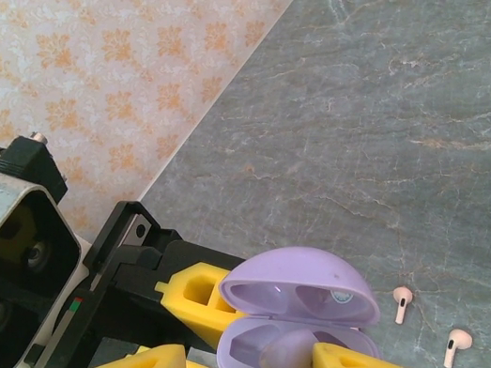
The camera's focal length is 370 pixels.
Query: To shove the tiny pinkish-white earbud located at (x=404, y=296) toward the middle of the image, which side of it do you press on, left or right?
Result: right
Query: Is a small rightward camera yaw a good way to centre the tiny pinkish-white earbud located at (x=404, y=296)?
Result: yes
